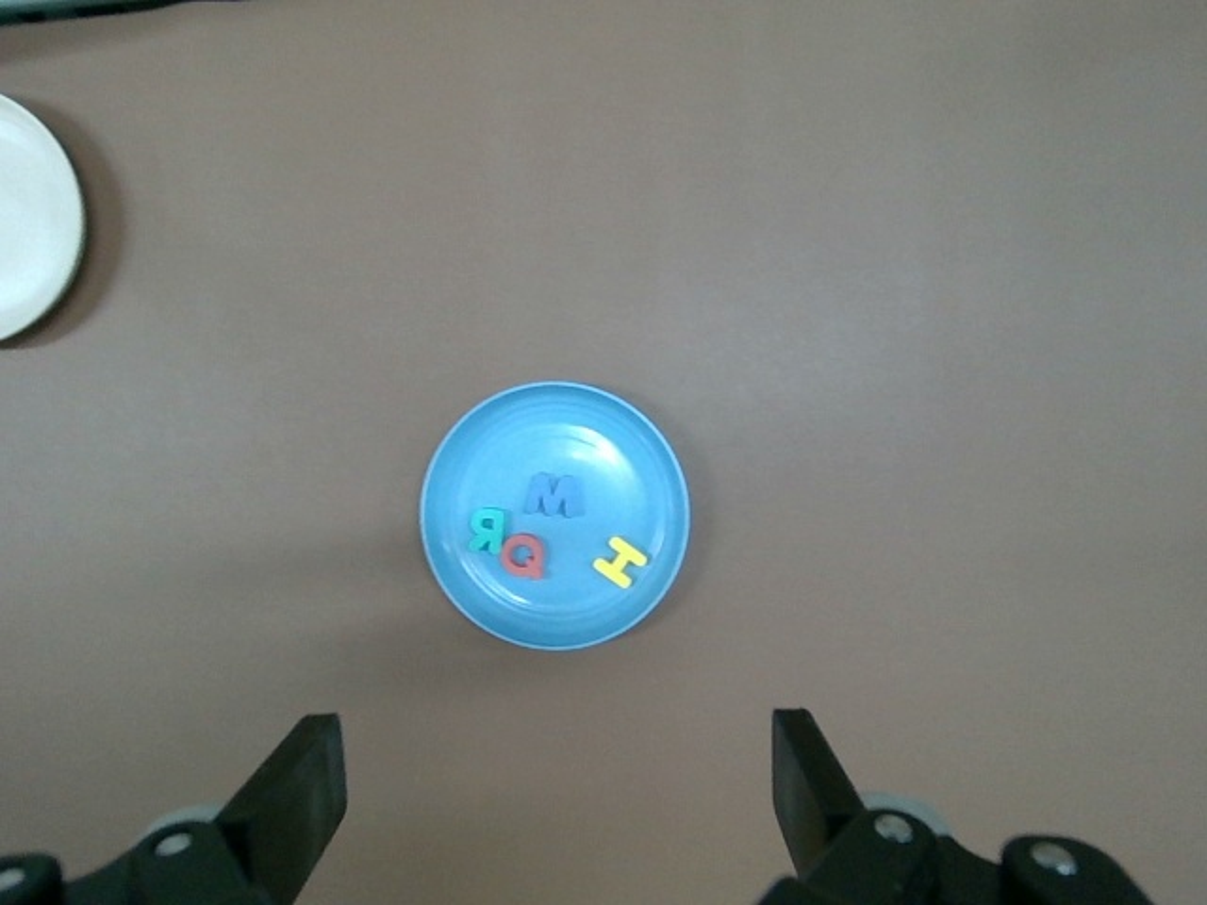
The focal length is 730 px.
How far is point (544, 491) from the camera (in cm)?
55.0
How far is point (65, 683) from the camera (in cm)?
58.0
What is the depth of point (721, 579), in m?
0.554
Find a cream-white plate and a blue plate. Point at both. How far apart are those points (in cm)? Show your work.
Cream-white plate: at (40, 187), depth ≈ 56.3 cm
Blue plate: at (555, 513), depth ≈ 55.1 cm
Gap in the image plane ≈ 47.5 cm
Depth gap = 56.3 - 55.1 = 1.2 cm
Straight-line distance = sqrt(gap in the image plane^2 + depth gap^2) = sqrt(47.5^2 + 1.2^2) = 47.5 cm
